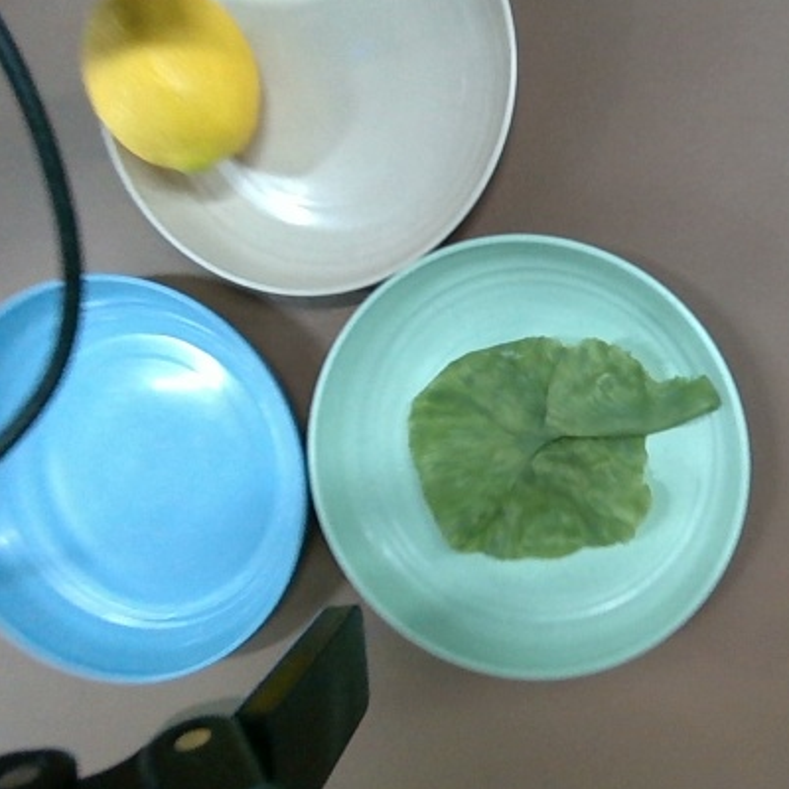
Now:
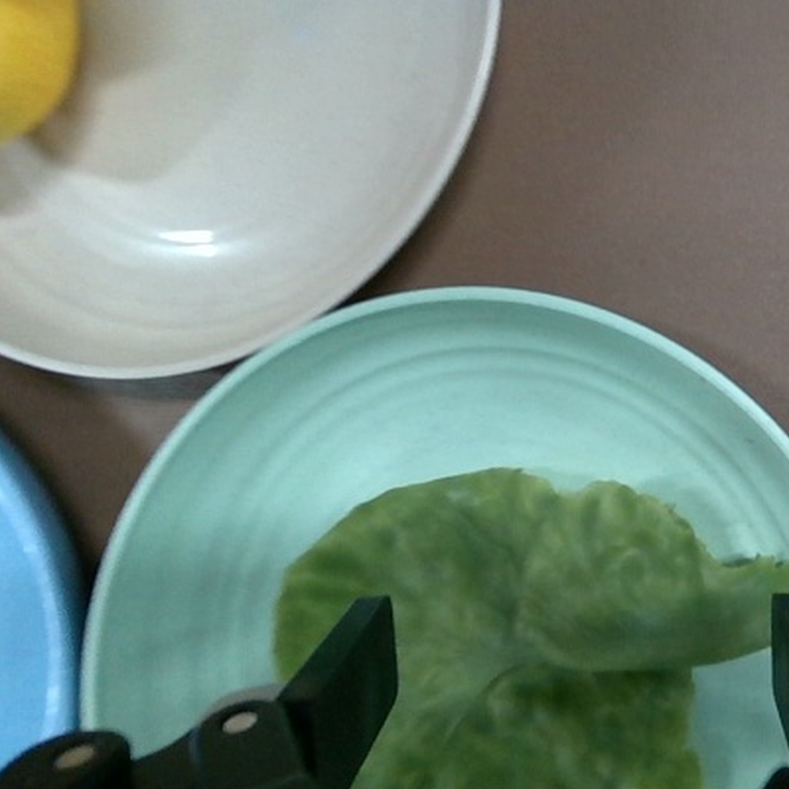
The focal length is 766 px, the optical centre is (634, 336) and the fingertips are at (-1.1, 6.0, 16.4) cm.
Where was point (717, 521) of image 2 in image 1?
[655, 360]
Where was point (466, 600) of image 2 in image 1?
[516, 410]
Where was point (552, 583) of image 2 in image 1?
[564, 394]
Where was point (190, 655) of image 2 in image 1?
[359, 453]
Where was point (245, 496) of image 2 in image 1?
[383, 361]
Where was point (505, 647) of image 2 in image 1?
[540, 432]
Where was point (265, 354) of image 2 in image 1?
[392, 279]
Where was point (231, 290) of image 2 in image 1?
[362, 241]
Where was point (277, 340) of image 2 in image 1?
[399, 271]
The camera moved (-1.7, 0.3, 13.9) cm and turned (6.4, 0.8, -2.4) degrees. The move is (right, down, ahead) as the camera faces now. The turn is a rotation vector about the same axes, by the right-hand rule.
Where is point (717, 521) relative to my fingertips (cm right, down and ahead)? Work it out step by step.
Same point in image 1: (655, 360)
Lens distortion: small
Corrected for the turn = (655, 360) rotated by (-6.4, -0.8, 2.4) degrees = (642, 447)
Shift in x = 642 - 717 = -75 px
Pixels from centre = 642 - 634 = 8 px
Depth = (focal length · move right - pixels from centre · move ahead) / shift = (766 · (-1.7) - 8 · 13.9) / (-75) = (-1302.2 - 111.2) / (-75) = -1413.4 / (-75) = 18.8 cm
Right of the camera = (x - centre x) · depth / focal length = (717 - 634) · 18.8 / 766 = 2.0 cm
Down from the camera = (y - centre y) · depth / focal length = (521 - 336) · 18.8 / 766 = 4.5 cm
From the fingertips = (right, down, depth) - fingertips = (2.0, 4.5, 18.8) - (-1.1, 6.0, 16.4) = (3.1, -1.5, 2.4) cm
Between the fingers? no
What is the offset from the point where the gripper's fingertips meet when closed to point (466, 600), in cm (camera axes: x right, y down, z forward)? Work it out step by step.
Same point in image 1: (516, 410)
Lens distortion: small
Corrected for the turn = (516, 410) rotated by (-6.4, -0.8, 2.4) degrees = (498, 493)
Shift in y = 493 - 600 = -107 px
Pixels from centre = 493 - 336 = 157 px
Depth = (focal length · move down - pixels from centre · move ahead) / shift = (766 · 0.3 - 157 · 13.9) / (-107) = (229.8 - 2182.3) / (-107) = -1952.5 / (-107) = 18.2 cm
Right of the camera = (x - centre x) · depth / focal length = (466 - 634) · 18.2 / 766 = -4.0 cm
Down from the camera = (y - centre y) · depth / focal length = (600 - 336) · 18.2 / 766 = 6.3 cm
From the fingertips = (right, down, depth) - fingertips = (-4.0, 6.3, 18.2) - (-1.1, 6.0, 16.4) = (-2.9, 0.3, 1.8) cm
Between the fingers? no
